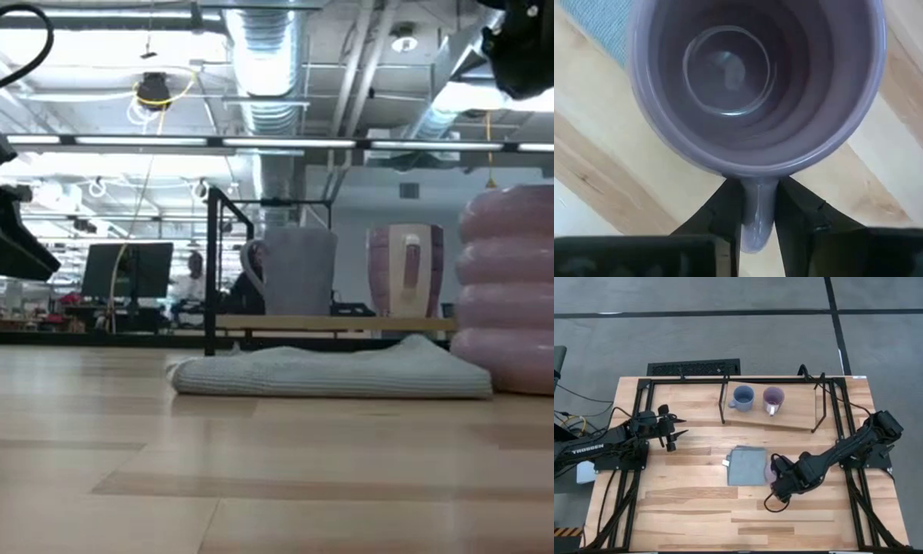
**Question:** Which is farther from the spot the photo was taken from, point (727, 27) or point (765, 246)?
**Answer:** point (765, 246)

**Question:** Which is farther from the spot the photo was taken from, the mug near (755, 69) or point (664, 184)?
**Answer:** point (664, 184)

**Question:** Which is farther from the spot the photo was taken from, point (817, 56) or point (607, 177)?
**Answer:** point (607, 177)

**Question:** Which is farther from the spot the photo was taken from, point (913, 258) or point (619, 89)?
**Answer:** point (619, 89)

